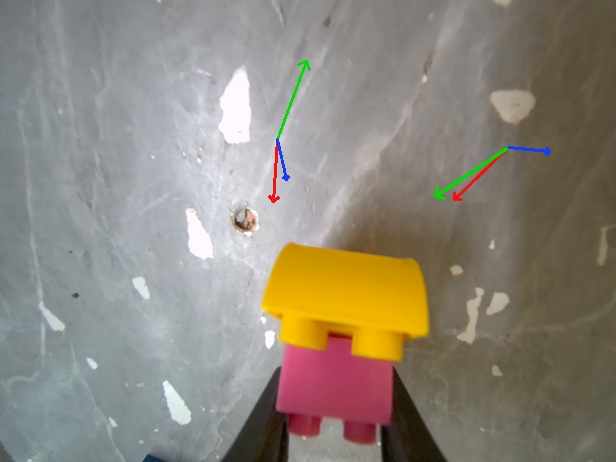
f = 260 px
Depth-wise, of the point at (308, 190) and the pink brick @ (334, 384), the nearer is the pink brick @ (334, 384).
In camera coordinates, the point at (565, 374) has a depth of 98 millimeters.
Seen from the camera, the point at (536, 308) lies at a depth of 93 millimeters.
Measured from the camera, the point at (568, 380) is 98 millimeters away.
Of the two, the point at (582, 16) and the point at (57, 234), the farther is the point at (57, 234).
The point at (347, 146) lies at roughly 90 millimeters from the camera.
